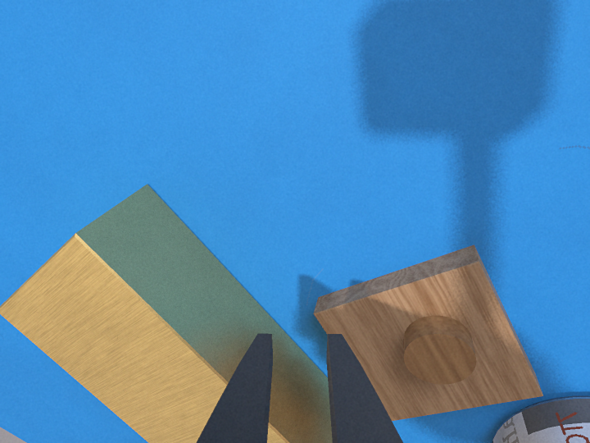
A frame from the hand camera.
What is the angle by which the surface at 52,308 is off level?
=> 0 degrees
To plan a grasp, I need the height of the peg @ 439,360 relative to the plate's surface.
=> 1 cm
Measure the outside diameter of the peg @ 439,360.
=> 3 cm
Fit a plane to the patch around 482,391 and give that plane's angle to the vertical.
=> 90 degrees
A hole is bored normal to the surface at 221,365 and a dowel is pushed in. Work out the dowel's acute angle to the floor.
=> 0 degrees
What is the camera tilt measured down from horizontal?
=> 59 degrees
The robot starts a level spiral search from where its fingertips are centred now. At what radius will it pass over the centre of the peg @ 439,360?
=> 6 cm
